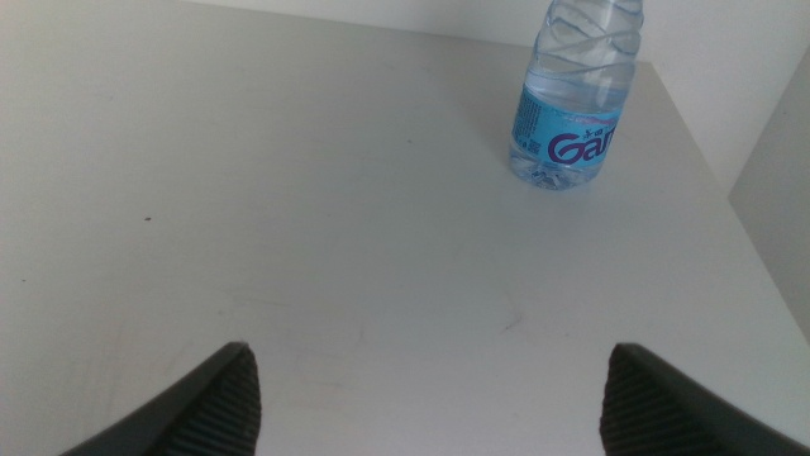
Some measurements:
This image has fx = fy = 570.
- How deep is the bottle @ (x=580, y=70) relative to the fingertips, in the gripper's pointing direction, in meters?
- about 0.260 meters
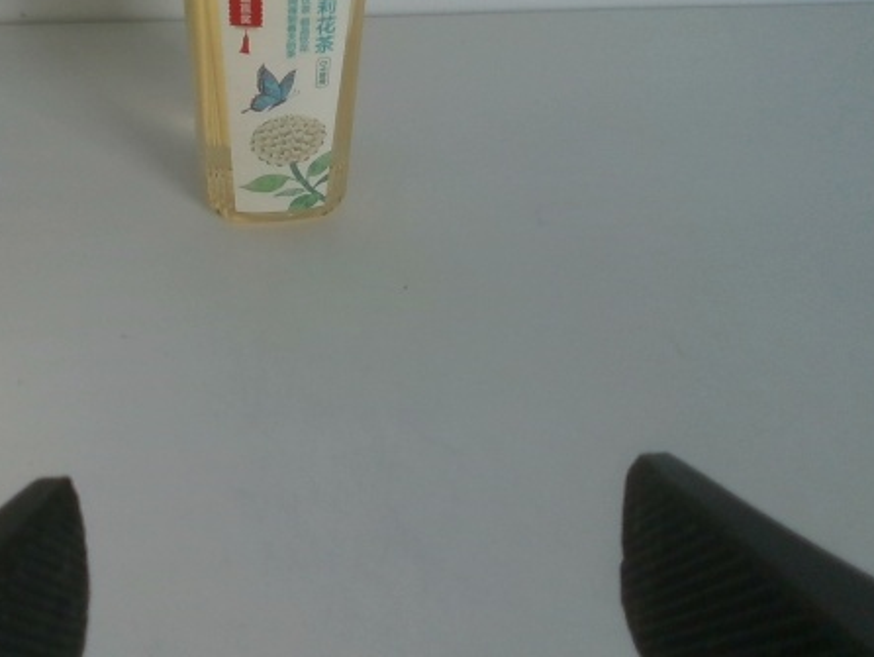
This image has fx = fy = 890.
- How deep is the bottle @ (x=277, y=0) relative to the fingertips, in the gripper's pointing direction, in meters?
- about 0.199 meters
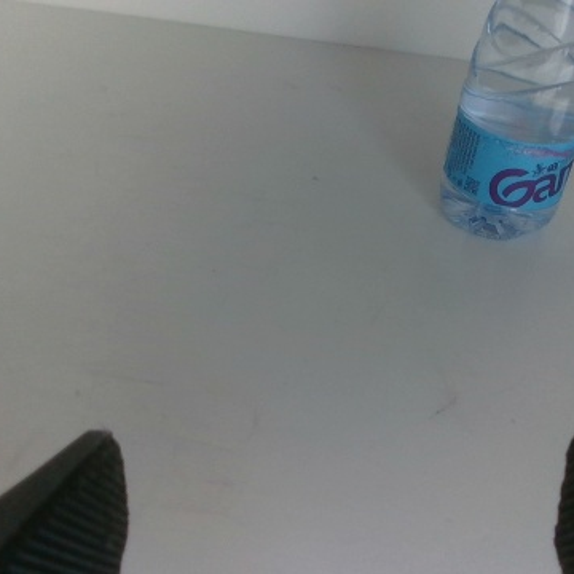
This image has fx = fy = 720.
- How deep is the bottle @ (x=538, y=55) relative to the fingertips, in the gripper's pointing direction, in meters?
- about 0.260 meters
